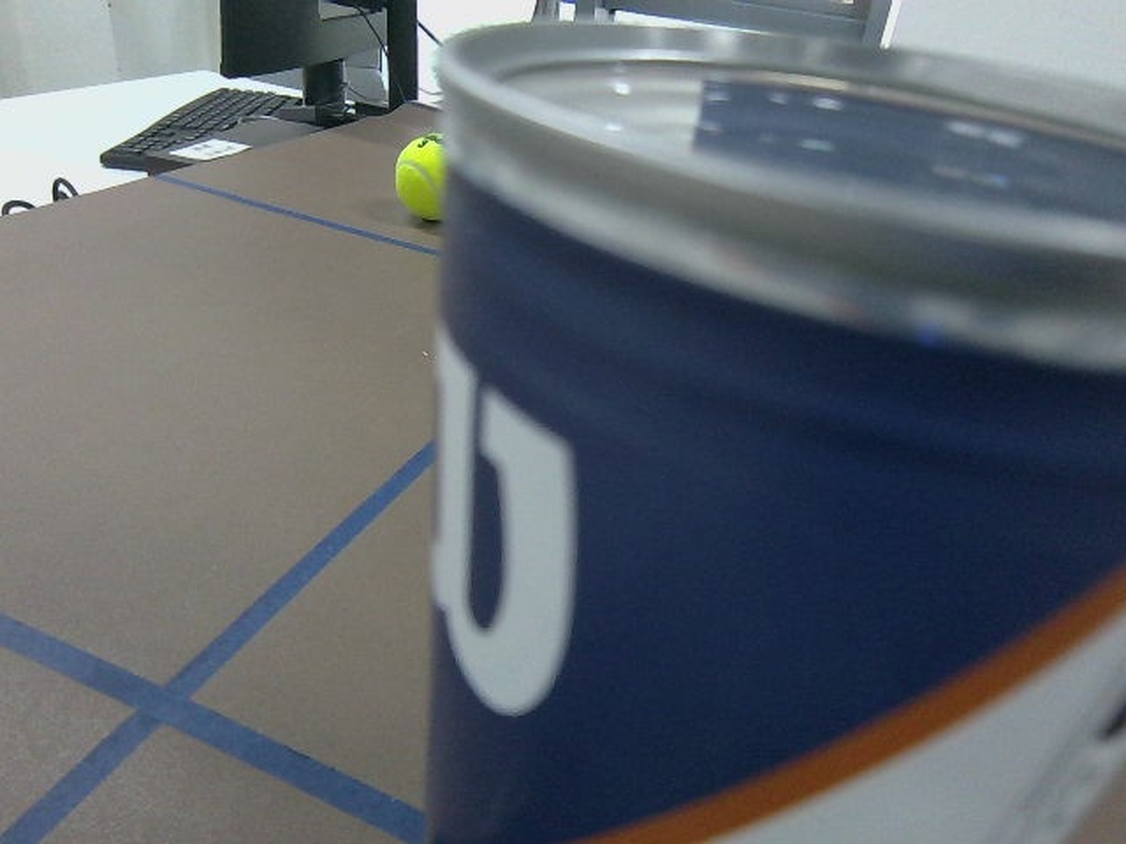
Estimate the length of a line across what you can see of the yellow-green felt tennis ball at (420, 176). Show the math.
Actual span ≈ 6.0 cm
Endpoints: (420, 138), (420, 217)
Apparent span = 217 - 138 = 79 px
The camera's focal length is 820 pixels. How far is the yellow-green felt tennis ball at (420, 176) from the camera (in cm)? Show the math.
Depth = focal length · actual span / apparent span = 820 · 6.0 / 79 = 62.3 cm
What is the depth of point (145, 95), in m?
1.33
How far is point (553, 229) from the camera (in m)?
0.14
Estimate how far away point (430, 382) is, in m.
0.44
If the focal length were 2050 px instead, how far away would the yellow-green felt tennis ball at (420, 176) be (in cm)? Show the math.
Depth = focal length · actual span / apparent span = 2050 · 6.0 / 79 = 155.7 cm
